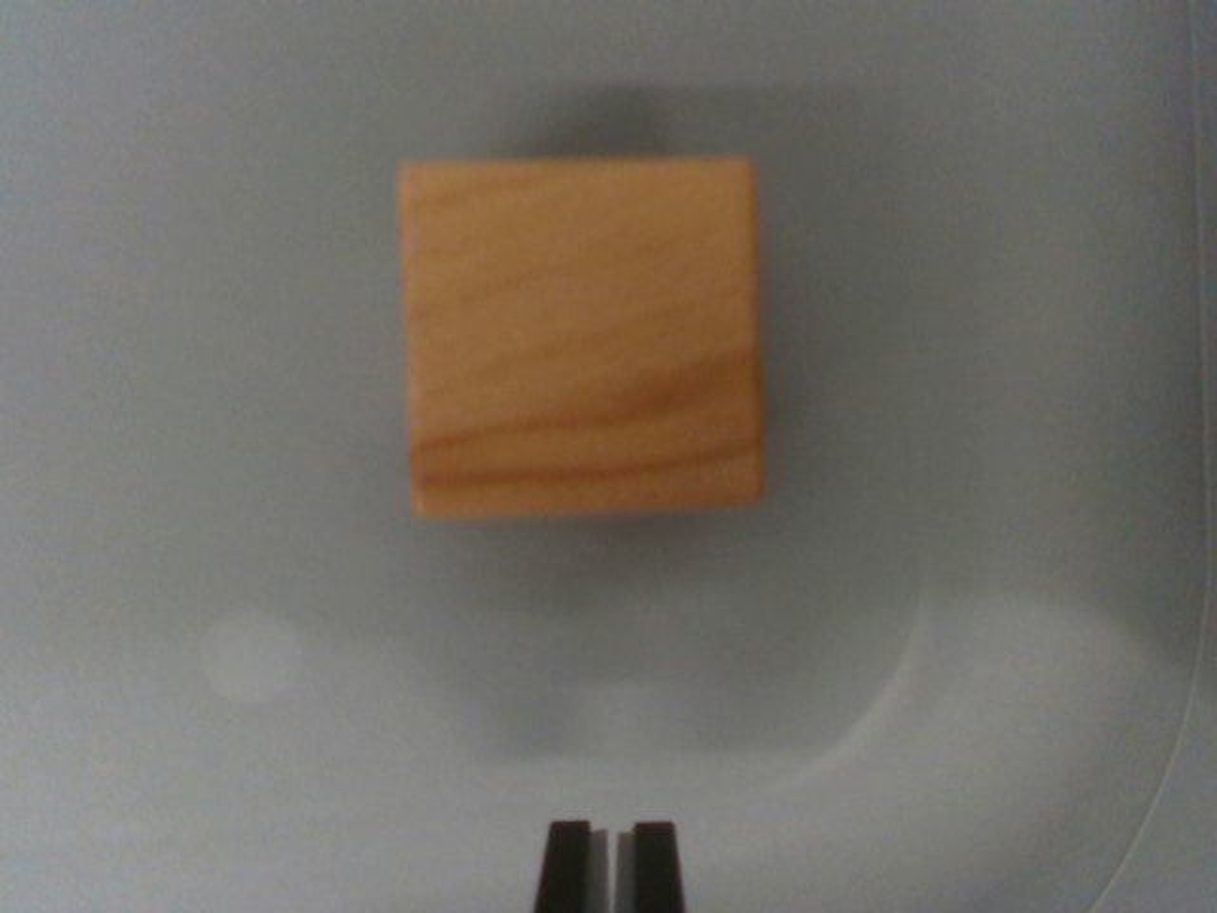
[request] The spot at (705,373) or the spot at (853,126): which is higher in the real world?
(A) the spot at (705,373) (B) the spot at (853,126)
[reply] A
